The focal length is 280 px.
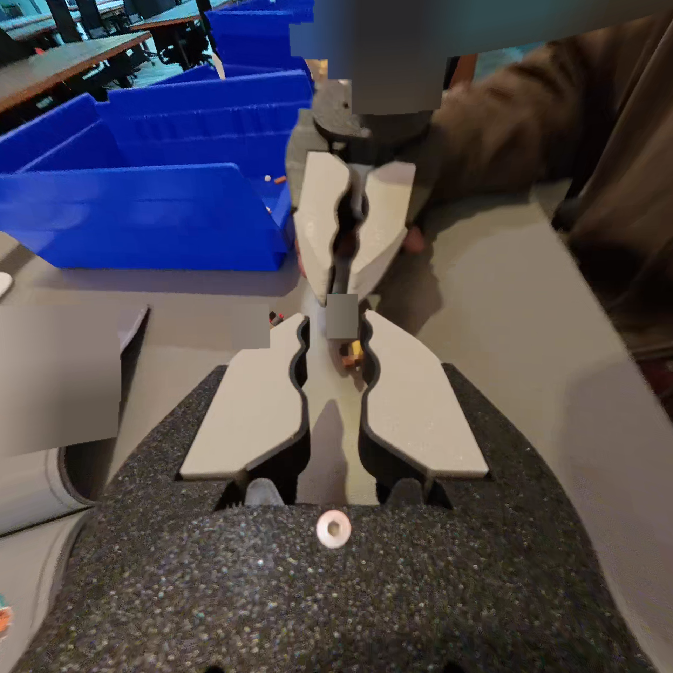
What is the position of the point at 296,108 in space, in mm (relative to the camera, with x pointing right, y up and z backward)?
(-46, 257, -319)

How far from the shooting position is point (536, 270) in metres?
0.236

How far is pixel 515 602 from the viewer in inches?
1.64

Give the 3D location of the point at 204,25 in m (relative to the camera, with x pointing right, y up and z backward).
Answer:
(-0.500, 1.179, -1.069)

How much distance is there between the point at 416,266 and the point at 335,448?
172 mm

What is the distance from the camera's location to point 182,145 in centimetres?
36.8

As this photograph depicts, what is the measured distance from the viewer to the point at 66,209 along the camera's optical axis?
236 millimetres

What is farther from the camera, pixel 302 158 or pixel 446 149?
pixel 446 149

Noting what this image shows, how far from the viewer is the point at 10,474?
0.492 feet

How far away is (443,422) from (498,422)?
0.015m

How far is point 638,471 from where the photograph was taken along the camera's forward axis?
0.485 ft

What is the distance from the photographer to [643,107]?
20.6cm

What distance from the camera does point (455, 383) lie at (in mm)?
87

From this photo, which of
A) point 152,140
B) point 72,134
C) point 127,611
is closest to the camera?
point 127,611

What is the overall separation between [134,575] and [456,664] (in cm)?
4.8

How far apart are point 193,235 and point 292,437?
23.5 centimetres

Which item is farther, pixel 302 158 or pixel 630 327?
pixel 630 327

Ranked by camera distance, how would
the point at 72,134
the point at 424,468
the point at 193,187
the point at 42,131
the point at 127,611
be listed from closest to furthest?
the point at 127,611, the point at 424,468, the point at 193,187, the point at 42,131, the point at 72,134

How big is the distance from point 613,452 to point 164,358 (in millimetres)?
303

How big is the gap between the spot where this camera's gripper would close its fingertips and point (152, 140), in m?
0.413

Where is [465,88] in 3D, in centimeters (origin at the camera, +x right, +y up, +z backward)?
(12.2, 23.4, -26.6)

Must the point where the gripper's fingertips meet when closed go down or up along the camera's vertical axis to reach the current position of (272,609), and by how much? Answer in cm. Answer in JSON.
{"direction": "down", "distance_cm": 4.9}

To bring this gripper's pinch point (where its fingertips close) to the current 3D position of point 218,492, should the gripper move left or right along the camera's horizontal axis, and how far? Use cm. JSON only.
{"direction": "left", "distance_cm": 2.4}

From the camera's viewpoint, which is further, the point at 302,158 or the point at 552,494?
the point at 302,158

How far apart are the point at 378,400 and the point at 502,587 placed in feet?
0.148

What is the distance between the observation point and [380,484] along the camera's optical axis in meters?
0.158

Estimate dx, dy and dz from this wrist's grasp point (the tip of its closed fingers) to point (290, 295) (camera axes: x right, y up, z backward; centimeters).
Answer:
(-4.1, 2.8, -10.9)
